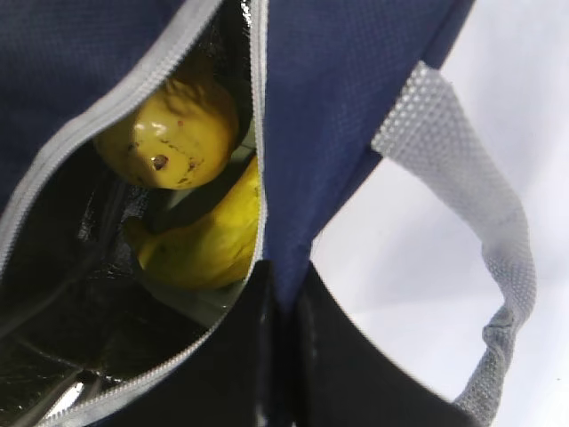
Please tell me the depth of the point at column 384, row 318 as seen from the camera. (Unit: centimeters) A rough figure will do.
32cm.
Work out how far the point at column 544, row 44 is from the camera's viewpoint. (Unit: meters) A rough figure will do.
0.31m.
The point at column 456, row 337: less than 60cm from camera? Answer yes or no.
Yes.
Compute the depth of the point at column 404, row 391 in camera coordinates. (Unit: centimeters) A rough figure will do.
6cm.
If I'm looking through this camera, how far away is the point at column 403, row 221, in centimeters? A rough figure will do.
32cm.
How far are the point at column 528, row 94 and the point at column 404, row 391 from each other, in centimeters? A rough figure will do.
31cm.
